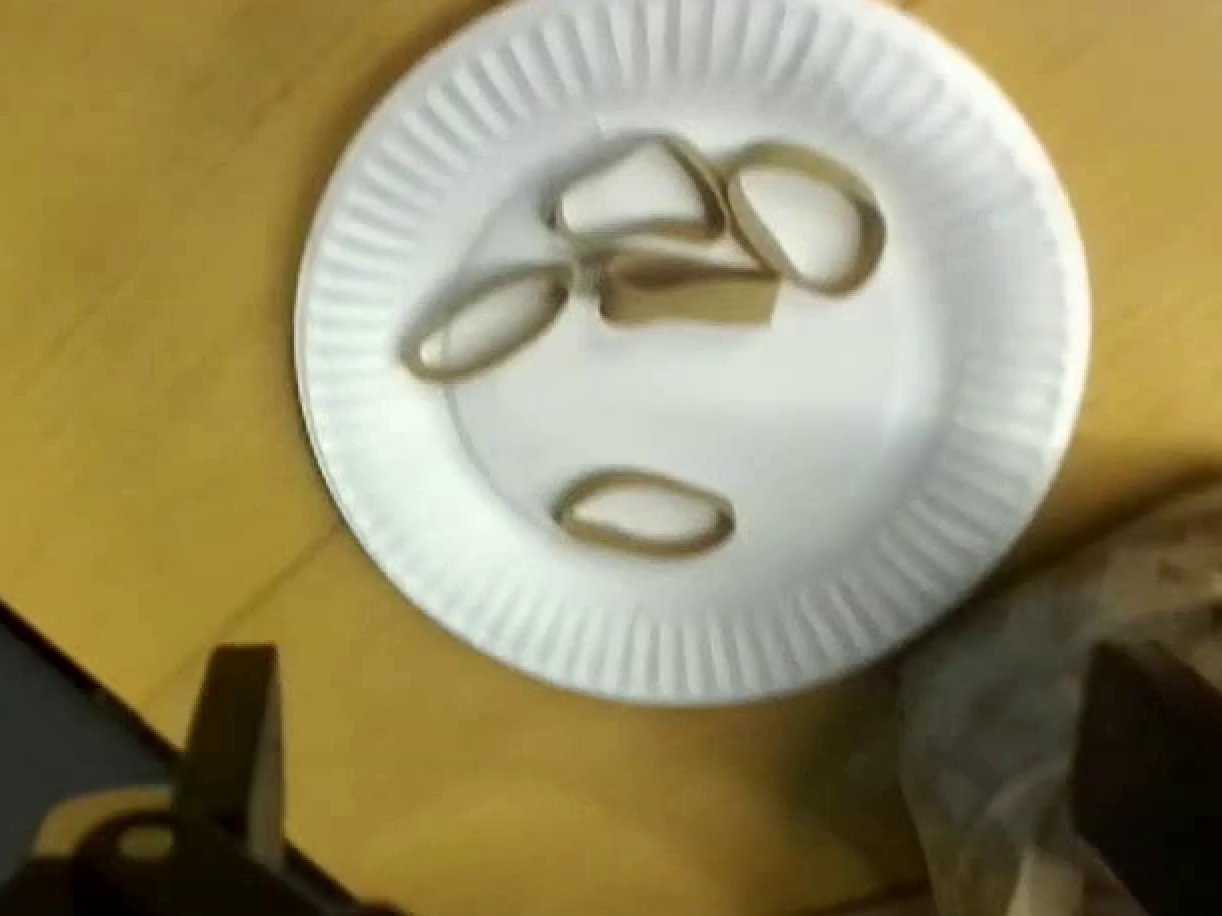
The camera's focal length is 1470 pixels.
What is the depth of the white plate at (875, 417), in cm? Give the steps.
True span ≈ 22.8 cm
Opposite edges: (297, 331), (1089, 331)
Span in the image = 1089 − 297 = 792 px
Distance from the camera = focal length × true span ÷ span in the image = 1470 × 22.8 ÷ 792 = 42.3 cm
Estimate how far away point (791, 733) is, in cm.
49.9
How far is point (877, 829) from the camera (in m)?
0.51
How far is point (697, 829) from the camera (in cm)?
52.6
